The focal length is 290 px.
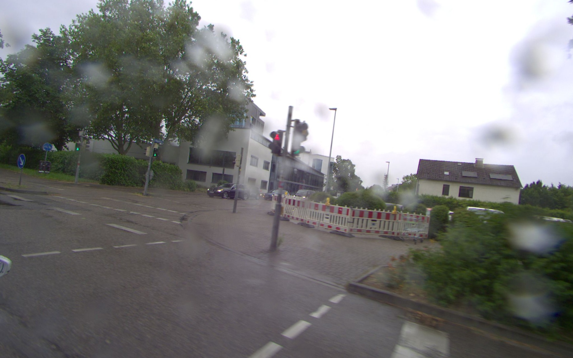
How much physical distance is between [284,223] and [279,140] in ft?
20.5

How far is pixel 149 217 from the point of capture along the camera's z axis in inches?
406

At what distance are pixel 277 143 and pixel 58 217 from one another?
628cm

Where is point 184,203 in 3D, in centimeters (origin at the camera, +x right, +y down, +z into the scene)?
(-607, 94, 1728)

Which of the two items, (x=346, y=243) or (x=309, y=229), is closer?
(x=346, y=243)

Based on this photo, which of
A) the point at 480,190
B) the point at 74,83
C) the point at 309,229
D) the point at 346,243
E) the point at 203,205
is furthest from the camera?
the point at 480,190

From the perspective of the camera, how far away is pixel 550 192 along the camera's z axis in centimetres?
6129

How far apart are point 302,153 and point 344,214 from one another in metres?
4.74

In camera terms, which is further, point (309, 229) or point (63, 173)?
point (63, 173)

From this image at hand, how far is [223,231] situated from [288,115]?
4.36 metres

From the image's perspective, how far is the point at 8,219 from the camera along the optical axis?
6887mm

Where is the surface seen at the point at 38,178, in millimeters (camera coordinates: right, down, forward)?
(-18756, -607, 22128)

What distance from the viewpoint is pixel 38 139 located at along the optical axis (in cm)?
3344

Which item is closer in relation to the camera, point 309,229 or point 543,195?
point 309,229

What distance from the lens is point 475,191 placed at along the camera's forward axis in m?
46.4

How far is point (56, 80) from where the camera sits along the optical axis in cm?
3302

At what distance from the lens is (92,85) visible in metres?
26.9

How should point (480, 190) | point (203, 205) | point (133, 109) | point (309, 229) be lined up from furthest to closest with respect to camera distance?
point (480, 190), point (133, 109), point (203, 205), point (309, 229)

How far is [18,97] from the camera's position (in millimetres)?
28928

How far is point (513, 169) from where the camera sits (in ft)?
159

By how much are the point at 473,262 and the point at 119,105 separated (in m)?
28.9

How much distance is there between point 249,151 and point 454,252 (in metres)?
40.8

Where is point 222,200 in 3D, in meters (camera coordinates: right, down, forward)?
(-5.38, 1.06, 24.36)
